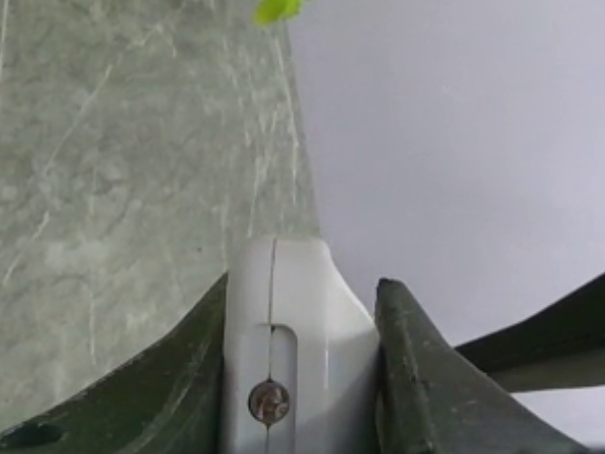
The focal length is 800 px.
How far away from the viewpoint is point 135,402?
88mm

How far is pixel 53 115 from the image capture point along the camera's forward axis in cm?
37.8

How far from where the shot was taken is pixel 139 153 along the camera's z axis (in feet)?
1.483

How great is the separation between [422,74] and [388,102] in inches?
1.71

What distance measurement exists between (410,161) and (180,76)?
0.320 m

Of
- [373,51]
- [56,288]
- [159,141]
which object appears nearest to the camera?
[56,288]

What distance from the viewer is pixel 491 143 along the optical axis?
748 mm

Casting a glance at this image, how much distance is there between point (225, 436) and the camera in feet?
0.327

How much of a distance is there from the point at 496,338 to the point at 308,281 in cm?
7.0

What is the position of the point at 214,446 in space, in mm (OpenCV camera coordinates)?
(-10, 27, 99)

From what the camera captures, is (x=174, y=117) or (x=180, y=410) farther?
(x=174, y=117)

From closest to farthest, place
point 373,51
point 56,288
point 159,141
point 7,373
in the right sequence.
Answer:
point 7,373 < point 56,288 < point 159,141 < point 373,51

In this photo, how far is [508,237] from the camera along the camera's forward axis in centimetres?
75.8

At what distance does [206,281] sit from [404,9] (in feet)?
1.235

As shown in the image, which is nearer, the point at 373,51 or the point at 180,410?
the point at 180,410

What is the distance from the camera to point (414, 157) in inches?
30.41

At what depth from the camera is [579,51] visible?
0.713 m

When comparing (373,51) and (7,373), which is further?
(373,51)

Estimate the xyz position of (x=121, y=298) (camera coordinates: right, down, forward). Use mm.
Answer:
(-92, 36, 415)

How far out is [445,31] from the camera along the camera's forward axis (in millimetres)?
745

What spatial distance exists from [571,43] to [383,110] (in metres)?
0.186

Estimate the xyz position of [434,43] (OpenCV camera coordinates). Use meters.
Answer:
(0.127, -0.175, 0.750)
